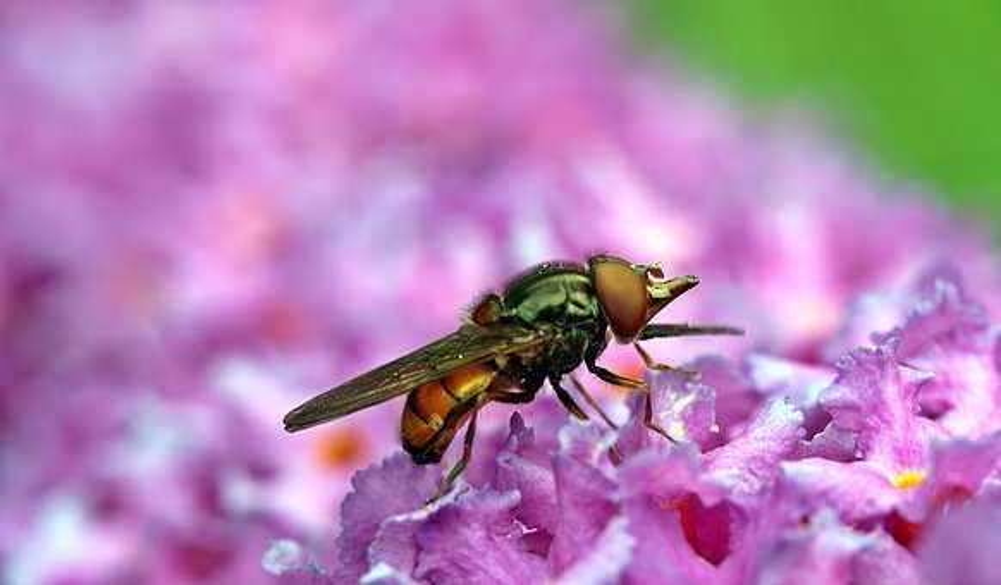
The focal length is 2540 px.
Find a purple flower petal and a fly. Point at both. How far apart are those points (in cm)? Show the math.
Purple flower petal: at (879, 408), depth: about 6.6 cm
Fly: at (518, 351), depth: about 7.0 cm
Difference across the image: about 0.9 cm
Depth difference = 7.0 - 6.6 = 0.4 cm
Total distance = sqrt(difference across the image^2 + depth difference^2) = sqrt(0.9^2 + 0.4^2) = 1.0 cm
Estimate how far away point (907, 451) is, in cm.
6.6
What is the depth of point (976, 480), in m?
0.06
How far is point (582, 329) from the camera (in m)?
0.07
